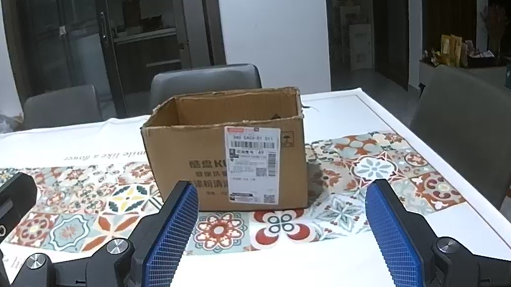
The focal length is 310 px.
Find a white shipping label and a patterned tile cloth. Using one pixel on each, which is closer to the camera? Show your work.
White shipping label: pixel (252, 147), depth ≈ 40.4 cm
Patterned tile cloth: pixel (87, 206), depth ≈ 46.4 cm
Comparison: 40.4 < 46.4
Closer to the camera: white shipping label
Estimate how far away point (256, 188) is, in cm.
42.7
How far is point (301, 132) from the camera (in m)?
0.396
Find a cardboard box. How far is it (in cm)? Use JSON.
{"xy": [183, 136], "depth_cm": 40.2}
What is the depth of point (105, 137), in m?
0.757
